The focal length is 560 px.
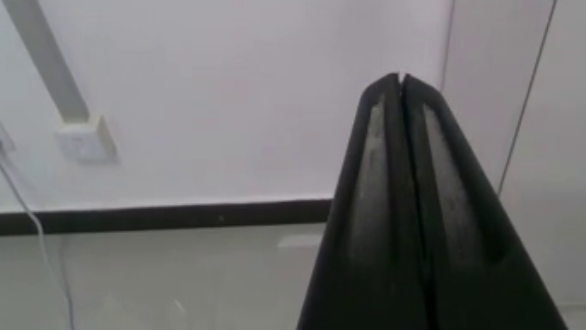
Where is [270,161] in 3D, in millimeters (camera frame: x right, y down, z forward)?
(-34, -7, 876)

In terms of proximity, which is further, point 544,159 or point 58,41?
point 58,41

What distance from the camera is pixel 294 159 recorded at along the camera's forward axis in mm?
873

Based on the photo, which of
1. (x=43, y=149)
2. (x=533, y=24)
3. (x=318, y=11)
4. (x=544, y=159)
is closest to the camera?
(x=533, y=24)

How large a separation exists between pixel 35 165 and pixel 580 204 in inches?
30.05

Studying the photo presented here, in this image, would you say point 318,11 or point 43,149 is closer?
point 318,11

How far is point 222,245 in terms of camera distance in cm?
97.1

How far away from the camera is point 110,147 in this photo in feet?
2.760

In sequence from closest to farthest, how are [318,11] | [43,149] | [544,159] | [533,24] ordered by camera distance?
[533,24] → [544,159] → [318,11] → [43,149]

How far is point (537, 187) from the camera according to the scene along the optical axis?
536 millimetres

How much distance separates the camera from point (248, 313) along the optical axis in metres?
0.911

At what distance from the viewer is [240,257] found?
95.8 cm

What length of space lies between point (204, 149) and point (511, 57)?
51.8cm

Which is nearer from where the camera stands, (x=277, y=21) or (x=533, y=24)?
(x=533, y=24)

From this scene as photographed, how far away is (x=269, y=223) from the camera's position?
977mm

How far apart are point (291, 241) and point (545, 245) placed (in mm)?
450

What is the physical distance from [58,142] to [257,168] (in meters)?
0.283

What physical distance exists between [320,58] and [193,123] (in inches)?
8.46

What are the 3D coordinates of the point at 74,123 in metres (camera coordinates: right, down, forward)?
(-0.302, -0.059, 0.799)

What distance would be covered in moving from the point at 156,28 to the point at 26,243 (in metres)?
0.512

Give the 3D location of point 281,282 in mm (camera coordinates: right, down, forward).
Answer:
(-19, 190, 932)

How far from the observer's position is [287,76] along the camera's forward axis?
0.745 m

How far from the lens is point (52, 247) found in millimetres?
992
